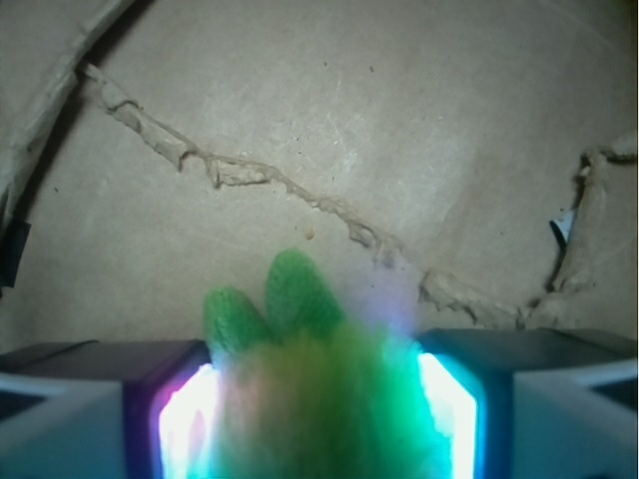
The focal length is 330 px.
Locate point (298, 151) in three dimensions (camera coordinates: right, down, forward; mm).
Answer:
(-1, -17, 61)

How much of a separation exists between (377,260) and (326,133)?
25mm

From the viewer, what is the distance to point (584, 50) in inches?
2.35

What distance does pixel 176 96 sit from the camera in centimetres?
6.1

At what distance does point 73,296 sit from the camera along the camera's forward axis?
0.06m

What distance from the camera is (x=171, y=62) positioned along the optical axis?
6.1 cm

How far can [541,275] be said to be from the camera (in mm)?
59

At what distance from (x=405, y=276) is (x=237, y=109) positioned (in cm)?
4.4

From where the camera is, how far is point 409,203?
2.37 inches

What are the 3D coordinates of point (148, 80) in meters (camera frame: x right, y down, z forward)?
(-0.030, -0.031, 0.061)

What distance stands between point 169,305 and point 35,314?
0.089 feet

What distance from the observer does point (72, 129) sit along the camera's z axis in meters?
0.06

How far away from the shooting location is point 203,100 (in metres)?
0.06

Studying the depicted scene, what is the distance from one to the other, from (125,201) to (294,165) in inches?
1.26

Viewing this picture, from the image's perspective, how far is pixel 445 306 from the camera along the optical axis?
60 mm

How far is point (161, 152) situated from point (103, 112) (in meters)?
0.01

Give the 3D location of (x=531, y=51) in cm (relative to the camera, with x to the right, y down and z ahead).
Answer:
(4.5, -3.8, 6.0)

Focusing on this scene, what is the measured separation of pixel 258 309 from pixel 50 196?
0.05m
